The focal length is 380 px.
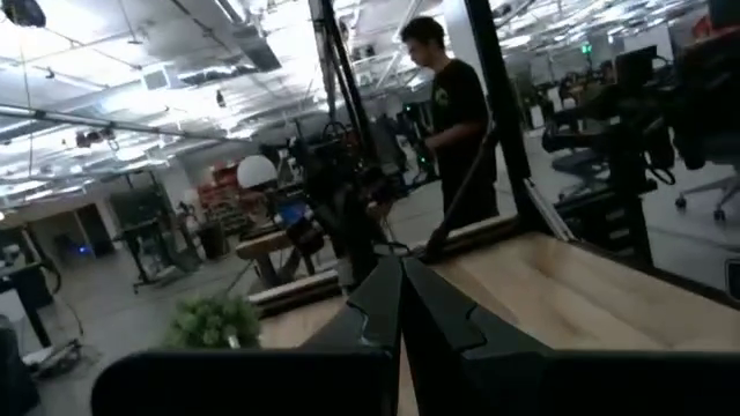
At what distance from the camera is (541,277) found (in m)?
0.580

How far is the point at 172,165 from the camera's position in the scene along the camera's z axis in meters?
4.607

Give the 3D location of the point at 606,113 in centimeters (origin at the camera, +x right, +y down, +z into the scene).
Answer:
(51.7, -21.6, 82.2)

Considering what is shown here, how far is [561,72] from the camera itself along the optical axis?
3.649 metres

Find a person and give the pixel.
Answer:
[456,116]

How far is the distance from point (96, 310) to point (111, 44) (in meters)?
2.911

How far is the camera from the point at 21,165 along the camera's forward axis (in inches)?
167.91

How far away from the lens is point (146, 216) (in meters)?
4.553

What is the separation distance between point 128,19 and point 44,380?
3.266 metres

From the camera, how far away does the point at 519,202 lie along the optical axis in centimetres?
78.4

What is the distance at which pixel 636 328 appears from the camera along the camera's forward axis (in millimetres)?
402

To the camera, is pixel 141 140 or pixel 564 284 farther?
pixel 141 140

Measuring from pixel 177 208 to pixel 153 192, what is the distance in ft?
1.133

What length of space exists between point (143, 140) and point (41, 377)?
2666 millimetres

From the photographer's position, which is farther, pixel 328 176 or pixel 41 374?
pixel 41 374

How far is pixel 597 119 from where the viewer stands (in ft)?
2.781

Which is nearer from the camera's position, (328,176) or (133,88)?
(328,176)

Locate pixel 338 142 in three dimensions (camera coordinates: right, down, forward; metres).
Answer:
(-0.061, -0.120, 0.657)
